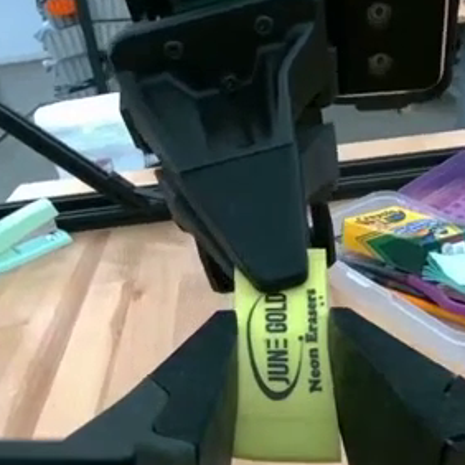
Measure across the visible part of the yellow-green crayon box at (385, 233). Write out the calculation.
Actual size ~ 9.9 cm
Endpoints: (345, 221), (451, 253)
Size in the image = sqrt((451 - 345)**2 + (253 - 221)**2) = 111 px
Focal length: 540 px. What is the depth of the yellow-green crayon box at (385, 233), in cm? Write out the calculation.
Depth = focal length * actual size / size in the image = 540 * 9.9 / 111 = 48.2 cm
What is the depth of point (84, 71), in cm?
257.5
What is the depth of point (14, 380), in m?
0.430
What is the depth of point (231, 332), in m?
0.092
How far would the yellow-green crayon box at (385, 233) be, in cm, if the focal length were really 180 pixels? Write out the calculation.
Depth = focal length * actual size / size in the image = 180 * 9.9 / 111 = 16.1 cm
